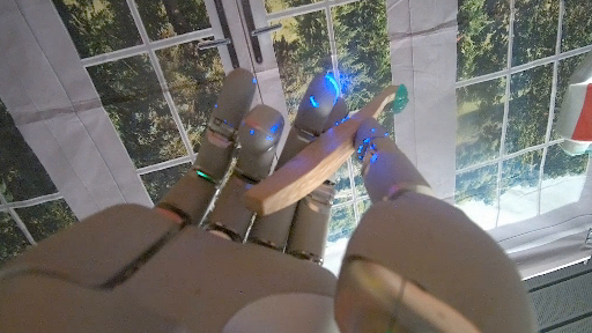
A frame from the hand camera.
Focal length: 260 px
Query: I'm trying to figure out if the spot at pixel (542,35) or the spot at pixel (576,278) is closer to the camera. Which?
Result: spot at pixel (542,35)
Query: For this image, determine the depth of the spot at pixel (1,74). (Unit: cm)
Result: 46.4
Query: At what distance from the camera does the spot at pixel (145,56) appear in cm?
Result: 48.4
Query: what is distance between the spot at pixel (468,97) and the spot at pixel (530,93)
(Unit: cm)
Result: 16.5
